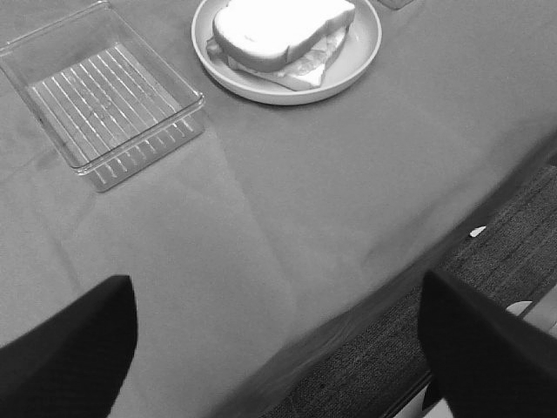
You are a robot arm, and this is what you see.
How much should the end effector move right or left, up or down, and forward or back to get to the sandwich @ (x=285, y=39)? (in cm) right 1.4 centimeters, up 6.0 centimeters and forward 36.0 centimeters
